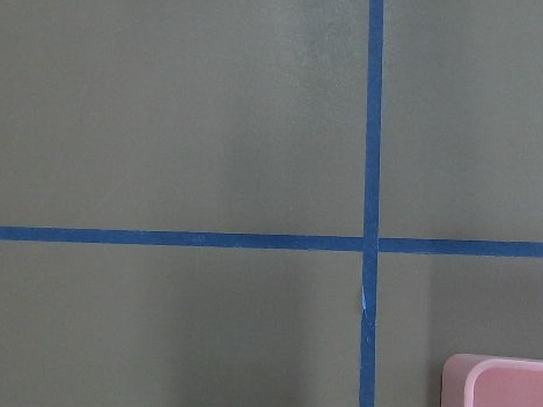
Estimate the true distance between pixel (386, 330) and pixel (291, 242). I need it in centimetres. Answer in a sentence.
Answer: That's roughly 8.8 cm.
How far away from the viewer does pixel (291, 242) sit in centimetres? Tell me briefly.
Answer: 37.4 cm.
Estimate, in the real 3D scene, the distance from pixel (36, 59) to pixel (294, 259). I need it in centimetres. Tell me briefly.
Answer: 25.0 cm
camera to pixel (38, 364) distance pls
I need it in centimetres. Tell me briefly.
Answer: About 38.3 cm.
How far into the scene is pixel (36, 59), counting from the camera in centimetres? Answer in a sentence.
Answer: The camera is 41.8 cm from pixel (36, 59).
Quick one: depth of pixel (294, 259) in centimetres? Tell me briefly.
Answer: Roughly 37.2 cm.
